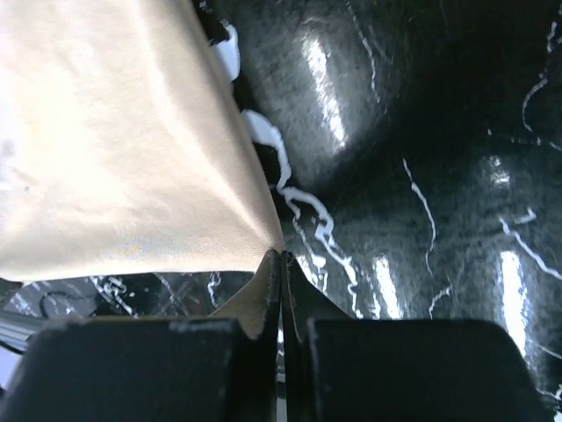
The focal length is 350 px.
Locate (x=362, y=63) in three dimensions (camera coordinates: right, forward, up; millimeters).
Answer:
(25, 108, 48)

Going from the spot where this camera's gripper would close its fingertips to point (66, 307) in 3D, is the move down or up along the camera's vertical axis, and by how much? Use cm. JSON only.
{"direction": "down", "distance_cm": 8.4}

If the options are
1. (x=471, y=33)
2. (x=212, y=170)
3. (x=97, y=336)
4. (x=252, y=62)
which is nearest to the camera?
(x=97, y=336)

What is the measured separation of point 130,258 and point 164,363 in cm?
17.2

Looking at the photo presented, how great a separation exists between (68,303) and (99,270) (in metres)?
0.214

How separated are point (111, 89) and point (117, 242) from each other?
0.081 meters

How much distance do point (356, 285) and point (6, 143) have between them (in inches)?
7.73

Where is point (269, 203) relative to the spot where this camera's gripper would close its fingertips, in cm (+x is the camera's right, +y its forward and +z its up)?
(-0.5, 0.2, 2.4)

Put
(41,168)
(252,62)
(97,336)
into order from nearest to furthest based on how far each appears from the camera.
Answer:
(97,336) < (252,62) < (41,168)

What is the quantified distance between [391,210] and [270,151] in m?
0.054

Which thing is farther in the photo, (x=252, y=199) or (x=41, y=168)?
(x=41, y=168)

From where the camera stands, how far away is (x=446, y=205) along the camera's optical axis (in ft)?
0.405

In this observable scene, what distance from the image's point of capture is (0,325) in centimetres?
55.5

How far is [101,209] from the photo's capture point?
7.03 inches

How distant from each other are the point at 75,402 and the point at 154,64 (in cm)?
12.9

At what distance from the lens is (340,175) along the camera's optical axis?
135mm

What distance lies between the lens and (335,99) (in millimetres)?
118

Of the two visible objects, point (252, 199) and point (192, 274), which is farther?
point (192, 274)

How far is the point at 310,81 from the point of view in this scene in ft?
0.389

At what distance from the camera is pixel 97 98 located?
14.9cm

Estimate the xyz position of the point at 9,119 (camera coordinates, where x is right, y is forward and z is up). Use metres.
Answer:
(-0.140, 0.173, 0.049)

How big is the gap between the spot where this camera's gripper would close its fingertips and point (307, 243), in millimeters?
20

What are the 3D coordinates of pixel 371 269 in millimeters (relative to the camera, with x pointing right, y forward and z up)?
(40, 156, -25)

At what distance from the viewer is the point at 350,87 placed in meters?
0.114

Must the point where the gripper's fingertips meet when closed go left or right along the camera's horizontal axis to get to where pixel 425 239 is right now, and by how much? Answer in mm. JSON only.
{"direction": "right", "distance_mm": 57}

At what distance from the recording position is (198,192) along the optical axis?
15.1 cm
